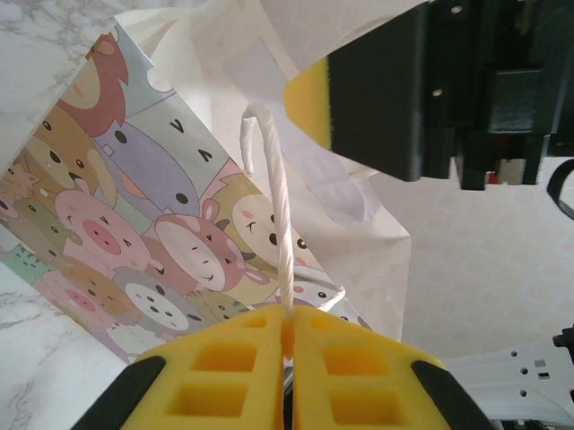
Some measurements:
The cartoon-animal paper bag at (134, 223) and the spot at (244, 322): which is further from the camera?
The cartoon-animal paper bag at (134, 223)
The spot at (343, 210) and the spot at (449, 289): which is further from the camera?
The spot at (449, 289)
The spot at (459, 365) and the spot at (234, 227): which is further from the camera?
The spot at (459, 365)
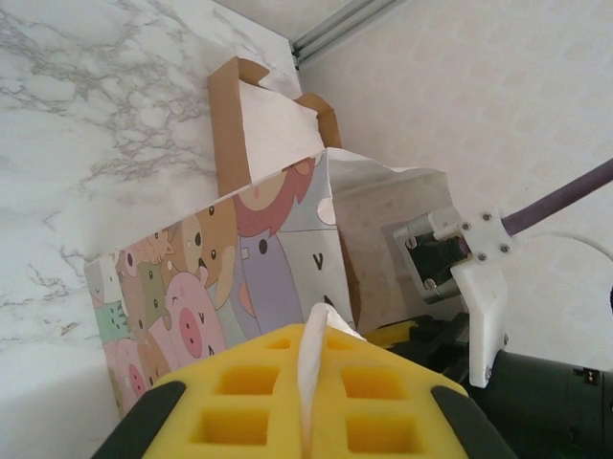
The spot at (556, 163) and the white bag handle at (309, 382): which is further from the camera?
The spot at (556, 163)
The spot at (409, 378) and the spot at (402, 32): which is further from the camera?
The spot at (402, 32)
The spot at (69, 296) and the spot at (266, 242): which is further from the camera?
The spot at (69, 296)
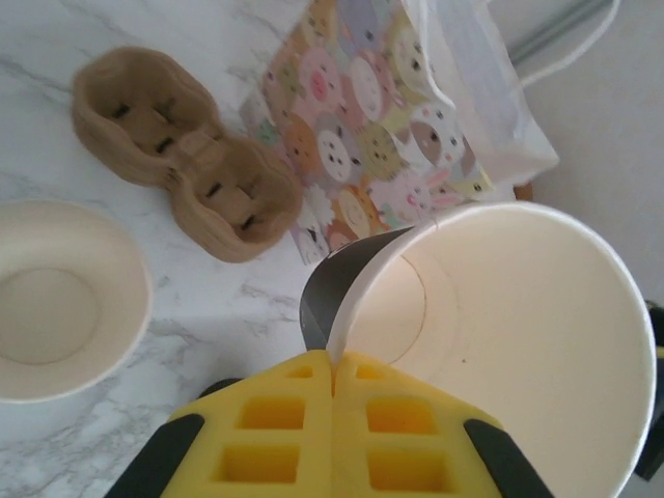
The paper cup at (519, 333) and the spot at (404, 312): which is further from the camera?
The spot at (404, 312)
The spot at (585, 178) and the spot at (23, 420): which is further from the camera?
The spot at (585, 178)
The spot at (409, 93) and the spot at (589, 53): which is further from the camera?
The spot at (589, 53)
